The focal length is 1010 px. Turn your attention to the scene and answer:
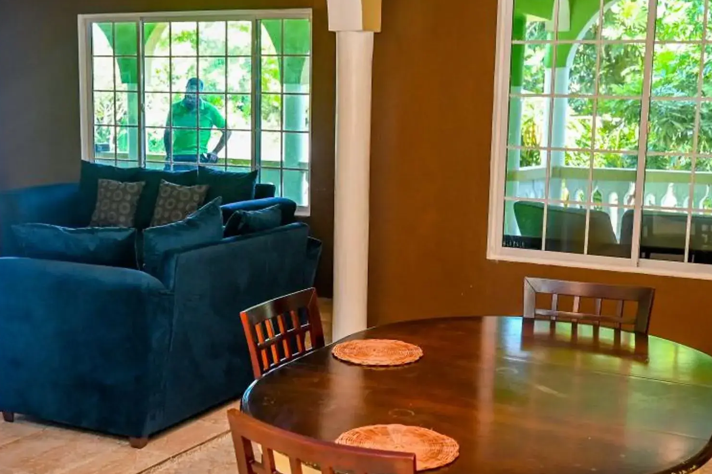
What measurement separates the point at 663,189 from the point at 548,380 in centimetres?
265

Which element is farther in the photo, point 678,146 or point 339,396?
point 678,146

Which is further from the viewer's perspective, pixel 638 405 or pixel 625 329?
pixel 625 329

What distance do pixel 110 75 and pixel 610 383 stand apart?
6259mm

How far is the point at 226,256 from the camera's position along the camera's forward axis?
4.56 metres

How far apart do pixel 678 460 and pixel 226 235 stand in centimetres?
301

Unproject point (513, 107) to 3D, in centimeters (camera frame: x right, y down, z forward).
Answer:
(85, -70, 554)

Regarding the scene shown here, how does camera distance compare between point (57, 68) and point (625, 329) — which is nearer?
point (625, 329)

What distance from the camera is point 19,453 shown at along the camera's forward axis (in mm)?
4168

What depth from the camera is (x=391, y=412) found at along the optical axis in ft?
8.20

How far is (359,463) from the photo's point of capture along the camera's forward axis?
72.8 inches

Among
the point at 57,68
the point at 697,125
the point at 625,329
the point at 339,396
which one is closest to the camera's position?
the point at 339,396

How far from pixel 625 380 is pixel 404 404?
700mm

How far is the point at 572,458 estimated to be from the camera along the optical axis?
224cm

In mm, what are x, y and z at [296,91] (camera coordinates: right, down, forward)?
(-445, -1070, 7523)

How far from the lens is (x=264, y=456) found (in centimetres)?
200

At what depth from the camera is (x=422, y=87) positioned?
567 centimetres

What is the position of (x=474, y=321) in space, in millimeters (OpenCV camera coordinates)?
(417, 298, 3577)

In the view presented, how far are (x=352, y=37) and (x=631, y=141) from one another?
5.14ft

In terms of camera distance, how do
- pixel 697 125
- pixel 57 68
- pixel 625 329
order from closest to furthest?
1. pixel 625 329
2. pixel 697 125
3. pixel 57 68

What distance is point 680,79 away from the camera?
5.11 meters

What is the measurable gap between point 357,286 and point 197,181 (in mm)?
2047

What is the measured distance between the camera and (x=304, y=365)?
2923 mm
